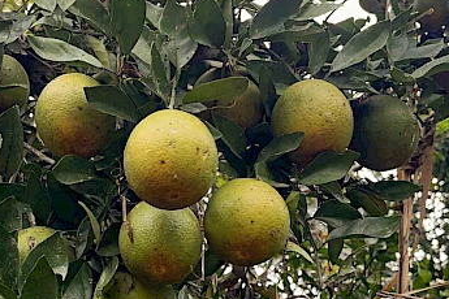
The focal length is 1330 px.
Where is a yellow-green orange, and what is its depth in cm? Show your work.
Pixel: (171, 159)
Edges: (167, 208), (173, 111)
Apparent size = sqrt((173 - 167)^2 + (208 - 111)^2) = 97 px
True size ≈ 7.2 cm
Distance from the camera = focal length * true size / apparent size = 1330 * 7.2 / 97 = 98.7 cm
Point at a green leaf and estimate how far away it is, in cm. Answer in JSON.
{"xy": [128, 13], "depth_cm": 101.4}
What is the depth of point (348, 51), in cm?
111.5
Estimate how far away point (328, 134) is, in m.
1.07
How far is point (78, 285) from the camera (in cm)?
103.1
